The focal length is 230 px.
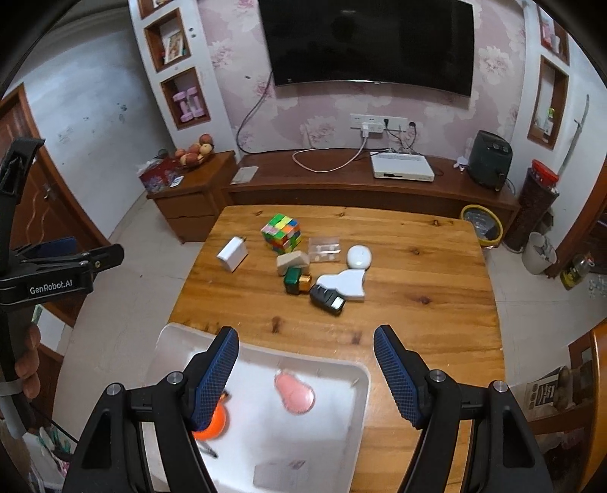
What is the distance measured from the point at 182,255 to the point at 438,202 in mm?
1606

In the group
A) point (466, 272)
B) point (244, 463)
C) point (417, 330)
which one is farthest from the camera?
point (466, 272)

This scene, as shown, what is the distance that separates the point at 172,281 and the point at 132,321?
399 millimetres

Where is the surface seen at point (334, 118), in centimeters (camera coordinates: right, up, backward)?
(15.6, 86.0, -114.8)

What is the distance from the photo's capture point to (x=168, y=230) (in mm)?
1645

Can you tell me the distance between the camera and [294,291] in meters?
0.41

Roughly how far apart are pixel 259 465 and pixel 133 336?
1333 millimetres

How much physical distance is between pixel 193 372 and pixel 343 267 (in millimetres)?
385

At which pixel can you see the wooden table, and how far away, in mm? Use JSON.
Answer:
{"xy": [437, 323], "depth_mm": 351}

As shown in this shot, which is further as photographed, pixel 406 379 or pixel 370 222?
pixel 370 222

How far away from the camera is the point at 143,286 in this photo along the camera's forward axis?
133.7cm

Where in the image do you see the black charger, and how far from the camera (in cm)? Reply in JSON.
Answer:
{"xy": [328, 299], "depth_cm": 36.8}

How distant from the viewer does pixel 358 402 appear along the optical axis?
27.4cm

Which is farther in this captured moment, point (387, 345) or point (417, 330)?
point (417, 330)

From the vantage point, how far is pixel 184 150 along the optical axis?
116.8 centimetres

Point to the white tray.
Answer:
(361, 383)

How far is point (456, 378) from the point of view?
0.948ft

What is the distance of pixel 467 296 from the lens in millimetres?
368

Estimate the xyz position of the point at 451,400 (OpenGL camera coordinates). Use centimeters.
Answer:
(4.9, -4.5, -5.9)

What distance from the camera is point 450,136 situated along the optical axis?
3.443 ft
